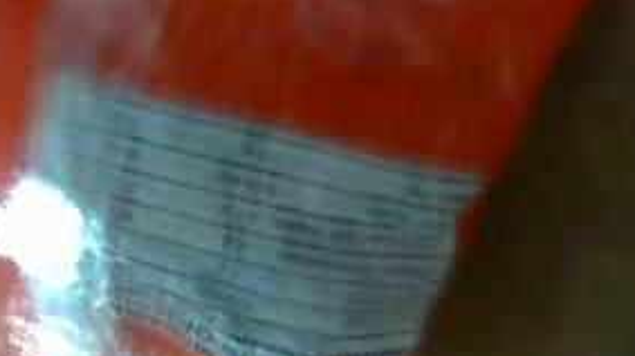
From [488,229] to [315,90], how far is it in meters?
0.029

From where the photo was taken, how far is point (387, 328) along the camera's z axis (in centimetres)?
9.6

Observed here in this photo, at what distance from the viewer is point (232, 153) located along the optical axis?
9.1cm

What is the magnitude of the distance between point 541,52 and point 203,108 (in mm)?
40

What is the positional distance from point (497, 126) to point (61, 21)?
5.9 centimetres

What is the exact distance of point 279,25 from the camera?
0.282 ft

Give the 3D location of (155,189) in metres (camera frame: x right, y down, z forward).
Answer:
(-0.021, 0.002, 0.097)

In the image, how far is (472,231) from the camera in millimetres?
95

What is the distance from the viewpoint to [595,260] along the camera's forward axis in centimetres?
8.8

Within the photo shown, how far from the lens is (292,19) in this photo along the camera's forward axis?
0.280ft

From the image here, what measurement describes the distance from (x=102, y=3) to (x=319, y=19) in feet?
0.100

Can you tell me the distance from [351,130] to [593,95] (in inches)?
1.09

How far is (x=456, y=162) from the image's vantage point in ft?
0.285

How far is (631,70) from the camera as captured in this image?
81 mm

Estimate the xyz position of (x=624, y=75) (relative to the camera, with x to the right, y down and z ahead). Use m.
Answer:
(0.034, -0.011, 0.082)

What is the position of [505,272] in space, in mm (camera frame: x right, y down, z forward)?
(25, 12, 95)

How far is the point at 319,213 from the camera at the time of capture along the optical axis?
3.53 inches
